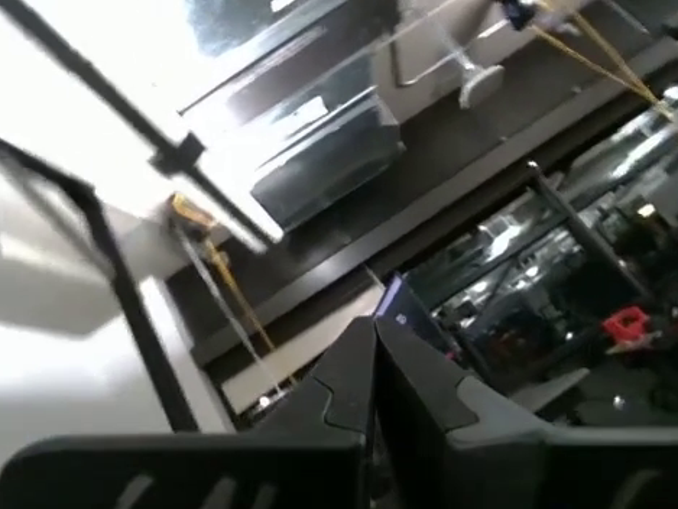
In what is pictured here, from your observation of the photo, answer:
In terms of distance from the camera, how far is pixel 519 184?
11.421 feet

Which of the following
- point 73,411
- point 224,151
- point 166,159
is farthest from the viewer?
point 73,411

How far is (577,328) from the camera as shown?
3.404 meters

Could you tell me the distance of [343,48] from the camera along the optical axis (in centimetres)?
236.4

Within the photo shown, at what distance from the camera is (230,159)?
253.0cm

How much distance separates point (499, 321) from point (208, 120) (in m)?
2.496

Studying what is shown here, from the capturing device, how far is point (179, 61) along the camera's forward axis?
192.1 cm

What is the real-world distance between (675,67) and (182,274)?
4046 millimetres

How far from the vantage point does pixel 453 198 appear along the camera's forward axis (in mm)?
3466

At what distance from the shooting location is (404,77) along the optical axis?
10.777 feet

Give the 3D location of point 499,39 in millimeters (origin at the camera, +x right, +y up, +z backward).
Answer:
(1207, 1617, -3534)

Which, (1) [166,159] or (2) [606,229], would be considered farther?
(2) [606,229]

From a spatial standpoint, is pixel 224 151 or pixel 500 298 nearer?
pixel 224 151

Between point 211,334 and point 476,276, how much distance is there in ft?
6.760

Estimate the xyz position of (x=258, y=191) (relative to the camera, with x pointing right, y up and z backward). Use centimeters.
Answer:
(-49.5, 38.4, -286.6)

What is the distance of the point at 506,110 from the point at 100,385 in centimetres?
356.3

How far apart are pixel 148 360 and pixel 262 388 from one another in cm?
287.6

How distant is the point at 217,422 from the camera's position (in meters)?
3.380

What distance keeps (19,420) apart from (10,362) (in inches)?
16.13

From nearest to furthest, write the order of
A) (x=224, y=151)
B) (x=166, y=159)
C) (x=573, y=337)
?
(x=166, y=159)
(x=224, y=151)
(x=573, y=337)

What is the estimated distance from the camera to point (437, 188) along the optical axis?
3498mm

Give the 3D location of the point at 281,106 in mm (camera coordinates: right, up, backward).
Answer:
(-300, 768, -2430)

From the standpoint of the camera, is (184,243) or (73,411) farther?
(184,243)
